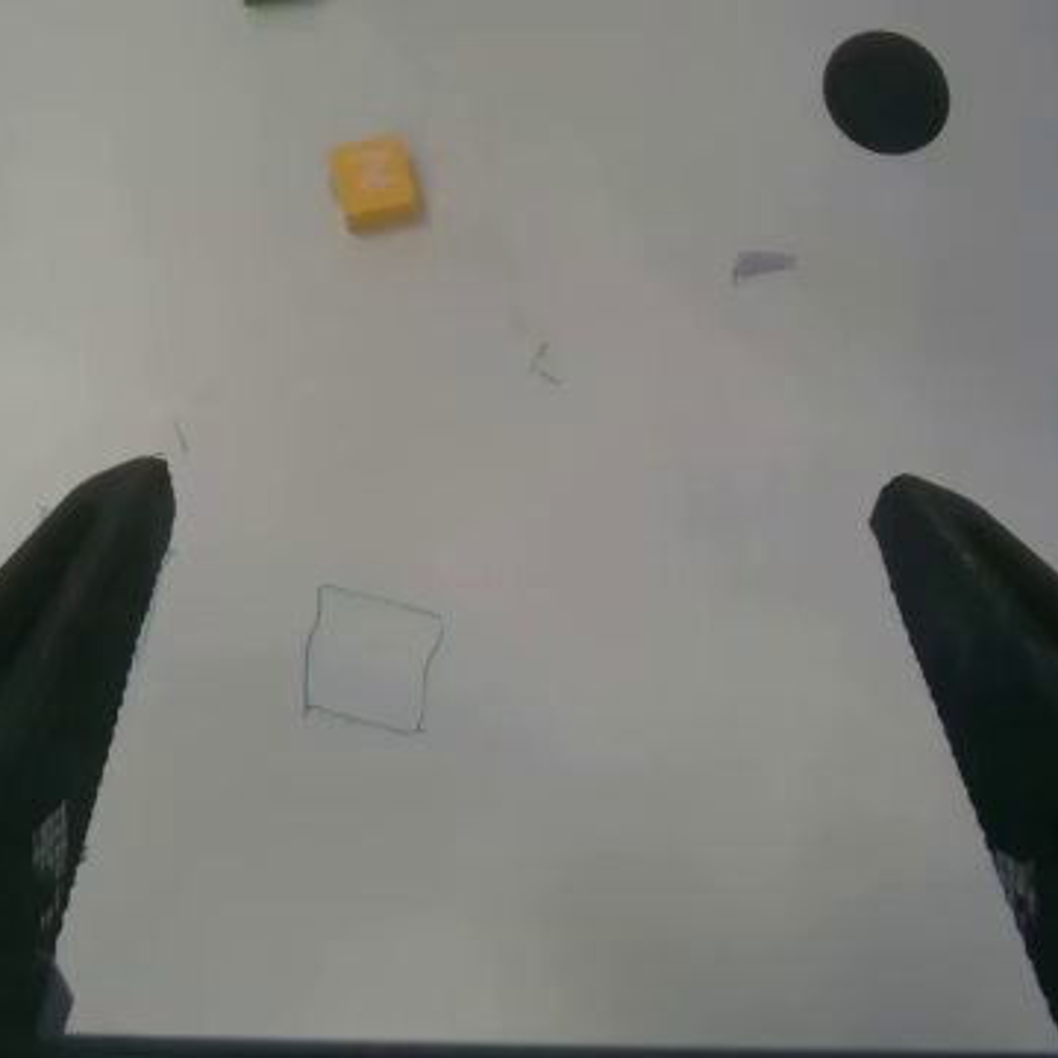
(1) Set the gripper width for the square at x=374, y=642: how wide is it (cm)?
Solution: 4.8 centimeters.
